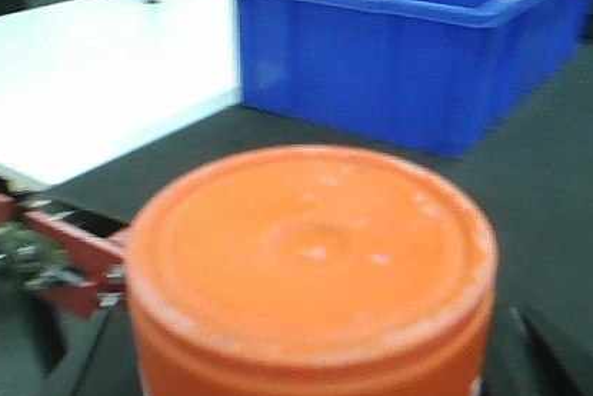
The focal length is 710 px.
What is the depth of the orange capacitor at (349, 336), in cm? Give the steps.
Physical size ≈ 3.9 cm
Edges: (135, 336), (486, 336)
Size in pixels = 486 - 135 = 351 px
Distance = focal length · physical size / size in pixels = 710 · 3.9 / 351 = 7.9 cm
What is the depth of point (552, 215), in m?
0.702
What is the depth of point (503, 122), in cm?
91.4
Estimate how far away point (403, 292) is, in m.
0.079
